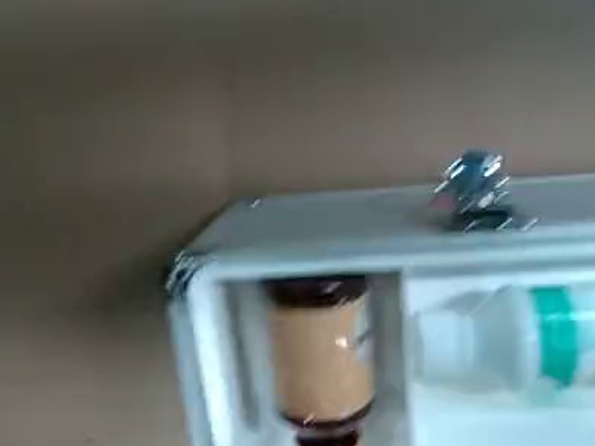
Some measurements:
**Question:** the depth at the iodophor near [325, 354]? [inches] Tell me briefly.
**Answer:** The distance from the camera to the iodophor near [325, 354] is 9.1 in.

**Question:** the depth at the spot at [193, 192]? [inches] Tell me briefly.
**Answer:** The distance from the camera to the spot at [193, 192] is 13.7 in.

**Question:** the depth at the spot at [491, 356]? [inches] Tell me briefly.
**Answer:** The distance from the camera to the spot at [491, 356] is 8.9 in.

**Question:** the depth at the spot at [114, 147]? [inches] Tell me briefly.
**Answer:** The distance from the camera to the spot at [114, 147] is 13.6 in.

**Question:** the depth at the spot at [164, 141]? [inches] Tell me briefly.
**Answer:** The distance from the camera to the spot at [164, 141] is 13.5 in.

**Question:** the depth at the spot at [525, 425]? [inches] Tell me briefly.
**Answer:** The distance from the camera to the spot at [525, 425] is 10.7 in.

